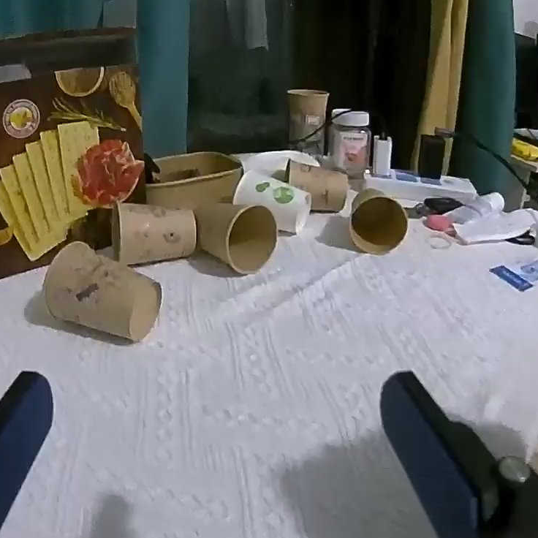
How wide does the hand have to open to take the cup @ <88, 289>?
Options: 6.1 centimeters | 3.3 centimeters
6.1 centimeters
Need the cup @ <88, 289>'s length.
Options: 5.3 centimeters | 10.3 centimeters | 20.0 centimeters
10.3 centimeters
